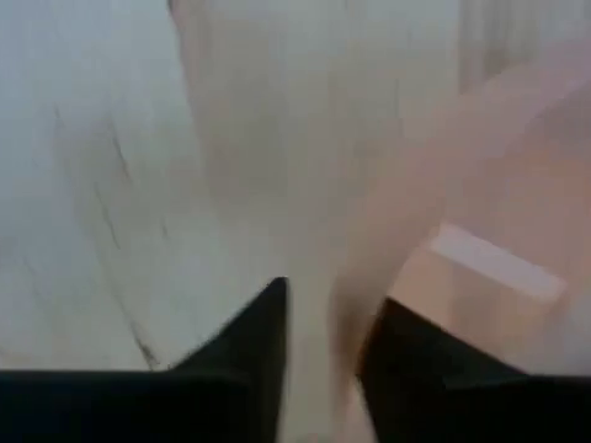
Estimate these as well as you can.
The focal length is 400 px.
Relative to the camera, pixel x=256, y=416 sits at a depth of 5.8 cm.
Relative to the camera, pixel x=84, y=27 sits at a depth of 13.1 cm.
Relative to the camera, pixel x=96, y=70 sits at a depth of 13.6 cm.
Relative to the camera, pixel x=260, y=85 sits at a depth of 15.3 cm.
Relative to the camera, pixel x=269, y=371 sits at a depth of 6.8 cm.
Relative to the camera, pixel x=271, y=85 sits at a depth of 15.4 cm.
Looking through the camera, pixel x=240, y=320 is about 7.6 cm away.
